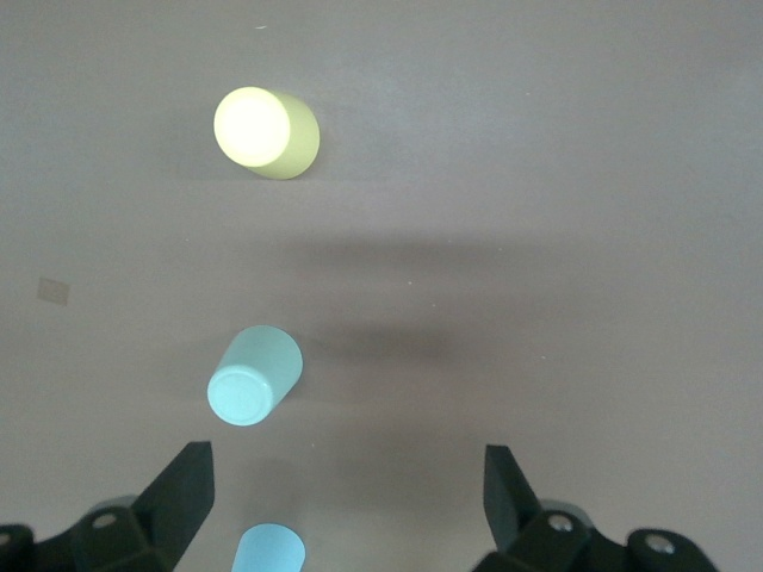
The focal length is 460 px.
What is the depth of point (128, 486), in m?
0.507
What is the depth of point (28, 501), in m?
0.513
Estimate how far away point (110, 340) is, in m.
0.467
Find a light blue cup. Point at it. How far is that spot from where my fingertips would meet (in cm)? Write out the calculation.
Where the fingertips would meet: at (354, 455), depth ≈ 16.4 cm
Light blue cup: at (258, 370), depth ≈ 38.7 cm
Forward = object depth − fingertip depth = 38.7 − 16.4 = 22.3 cm
Right of the fingertips ≈ -9.5 cm
Down from the fingertips ≈ 0.9 cm
Distance = √(forward² + right² + down²) = √(22.3² + (-9.5)² + 0.9²) = 24.3 cm
